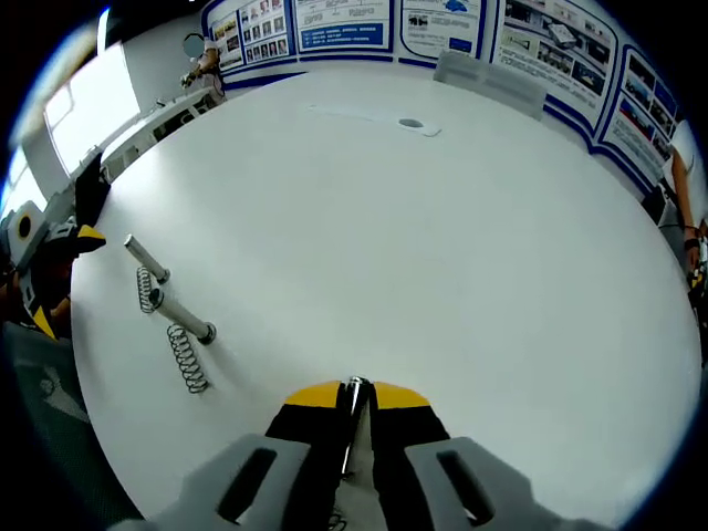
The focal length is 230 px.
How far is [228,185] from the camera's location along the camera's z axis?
0.230m

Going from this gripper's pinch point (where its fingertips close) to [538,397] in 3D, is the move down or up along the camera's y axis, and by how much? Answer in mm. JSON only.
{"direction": "down", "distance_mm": 23}

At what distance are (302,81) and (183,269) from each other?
2.551 ft

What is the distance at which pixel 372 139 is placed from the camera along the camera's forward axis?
0.275 metres

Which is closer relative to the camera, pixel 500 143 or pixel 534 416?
pixel 534 416

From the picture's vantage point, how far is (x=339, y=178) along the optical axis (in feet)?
0.734

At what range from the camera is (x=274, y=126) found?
1.062 ft

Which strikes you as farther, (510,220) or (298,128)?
(298,128)

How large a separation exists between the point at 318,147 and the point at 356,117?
126 millimetres

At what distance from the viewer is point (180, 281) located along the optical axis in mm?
160

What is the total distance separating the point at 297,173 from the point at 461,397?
0.253 meters

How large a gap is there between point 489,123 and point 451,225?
1.256 ft

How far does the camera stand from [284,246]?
6.94 inches

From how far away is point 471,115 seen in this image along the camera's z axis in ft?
1.235

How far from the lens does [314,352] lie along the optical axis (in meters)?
0.132

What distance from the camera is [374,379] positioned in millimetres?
123

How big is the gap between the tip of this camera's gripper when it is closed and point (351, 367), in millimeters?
11

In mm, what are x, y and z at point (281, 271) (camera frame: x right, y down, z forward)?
(-56, -1, 163)

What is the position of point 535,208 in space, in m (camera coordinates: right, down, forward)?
(0.208, -0.076, 0.207)

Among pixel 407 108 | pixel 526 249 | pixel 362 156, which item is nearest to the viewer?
pixel 526 249

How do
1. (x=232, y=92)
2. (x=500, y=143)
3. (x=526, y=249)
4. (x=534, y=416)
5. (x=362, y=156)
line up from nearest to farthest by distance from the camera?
(x=534, y=416)
(x=526, y=249)
(x=362, y=156)
(x=500, y=143)
(x=232, y=92)

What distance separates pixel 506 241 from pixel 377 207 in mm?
121

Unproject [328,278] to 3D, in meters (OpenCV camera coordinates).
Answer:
(-0.021, 0.003, 0.160)

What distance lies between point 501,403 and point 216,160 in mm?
425

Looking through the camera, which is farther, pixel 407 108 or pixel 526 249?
pixel 407 108

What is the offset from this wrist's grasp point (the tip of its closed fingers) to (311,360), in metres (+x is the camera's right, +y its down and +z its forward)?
(-0.032, -0.010, 0.004)

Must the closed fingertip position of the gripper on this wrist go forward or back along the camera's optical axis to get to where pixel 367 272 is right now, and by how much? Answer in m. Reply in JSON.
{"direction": "forward", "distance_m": 0.036}
